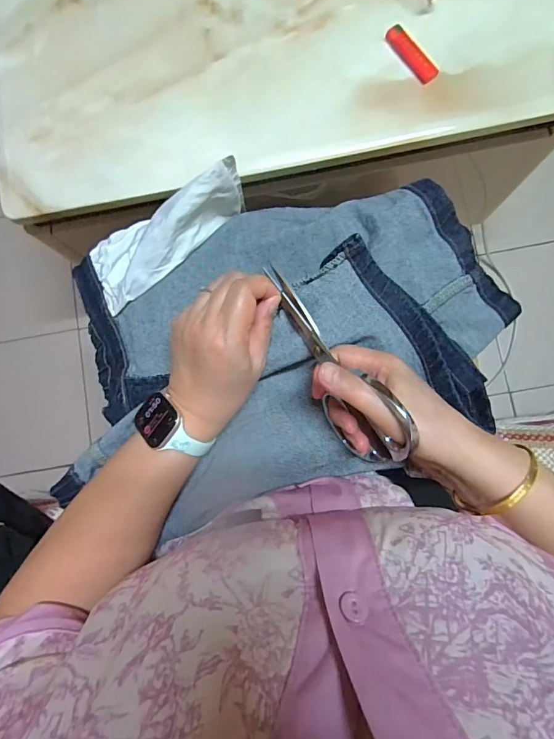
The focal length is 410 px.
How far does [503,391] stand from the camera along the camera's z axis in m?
0.864

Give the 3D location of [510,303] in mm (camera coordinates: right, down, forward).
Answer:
(213, -61, 375)

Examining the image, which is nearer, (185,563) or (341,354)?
(185,563)

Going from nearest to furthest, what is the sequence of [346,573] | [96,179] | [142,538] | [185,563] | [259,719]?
1. [259,719]
2. [346,573]
3. [185,563]
4. [142,538]
5. [96,179]

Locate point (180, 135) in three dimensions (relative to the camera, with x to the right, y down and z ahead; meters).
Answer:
(-0.117, -0.282, 0.484)

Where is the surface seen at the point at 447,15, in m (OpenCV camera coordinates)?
(0.201, -0.417, 0.474)

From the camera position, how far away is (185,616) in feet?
0.752

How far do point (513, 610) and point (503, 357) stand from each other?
767 millimetres

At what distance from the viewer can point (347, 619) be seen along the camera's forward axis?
214mm

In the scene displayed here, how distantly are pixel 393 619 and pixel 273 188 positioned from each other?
1.674 ft

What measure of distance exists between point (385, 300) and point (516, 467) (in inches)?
6.28

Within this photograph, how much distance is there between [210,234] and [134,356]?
5.59 inches

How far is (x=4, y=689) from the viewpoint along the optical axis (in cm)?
23.8

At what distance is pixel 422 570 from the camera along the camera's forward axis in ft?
0.759

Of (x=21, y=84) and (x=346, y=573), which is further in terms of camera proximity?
(x=21, y=84)

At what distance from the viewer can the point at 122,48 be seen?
0.499 m

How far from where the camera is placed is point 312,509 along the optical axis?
1.028ft

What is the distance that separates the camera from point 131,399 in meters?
0.391

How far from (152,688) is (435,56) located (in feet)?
2.096

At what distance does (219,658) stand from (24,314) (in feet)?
3.215

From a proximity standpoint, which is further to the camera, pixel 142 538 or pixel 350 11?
pixel 350 11

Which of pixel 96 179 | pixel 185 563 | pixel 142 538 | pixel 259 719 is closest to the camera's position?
pixel 259 719

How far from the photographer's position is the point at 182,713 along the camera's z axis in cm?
19.4
